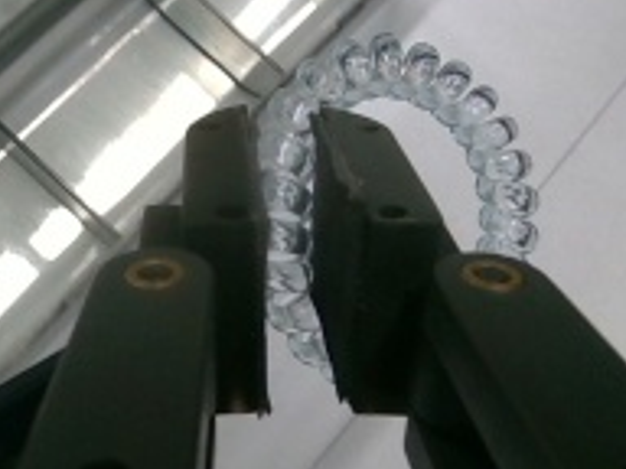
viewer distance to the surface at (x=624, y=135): 9 inches
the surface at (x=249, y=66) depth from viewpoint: 8 inches
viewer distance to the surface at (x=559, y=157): 9 inches
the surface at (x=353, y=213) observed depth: 4 inches
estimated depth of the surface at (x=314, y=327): 5 inches
